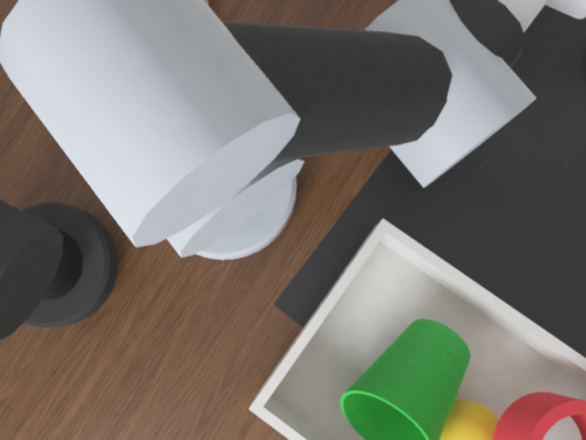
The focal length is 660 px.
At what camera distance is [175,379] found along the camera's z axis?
64.0cm

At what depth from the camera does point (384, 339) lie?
2.092ft

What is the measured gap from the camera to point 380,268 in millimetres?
645

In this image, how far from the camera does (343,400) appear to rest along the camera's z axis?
0.566 metres

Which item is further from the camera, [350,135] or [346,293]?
[346,293]

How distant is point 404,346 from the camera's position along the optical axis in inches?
22.52

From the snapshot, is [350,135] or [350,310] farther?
[350,310]

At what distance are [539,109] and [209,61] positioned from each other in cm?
45.5

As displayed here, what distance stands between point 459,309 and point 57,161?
1.399ft

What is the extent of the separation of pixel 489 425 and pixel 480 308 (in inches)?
4.21

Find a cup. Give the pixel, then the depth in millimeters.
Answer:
[409, 385], 537 millimeters

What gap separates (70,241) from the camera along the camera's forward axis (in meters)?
0.606

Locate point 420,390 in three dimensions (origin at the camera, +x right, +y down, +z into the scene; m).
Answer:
(0.103, 0.137, 0.536)

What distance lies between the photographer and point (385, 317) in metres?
0.640

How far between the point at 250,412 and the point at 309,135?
1.119ft

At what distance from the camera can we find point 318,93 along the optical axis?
38.5 centimetres

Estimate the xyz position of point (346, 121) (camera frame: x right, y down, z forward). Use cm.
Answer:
(3.3, -6.1, 41.3)
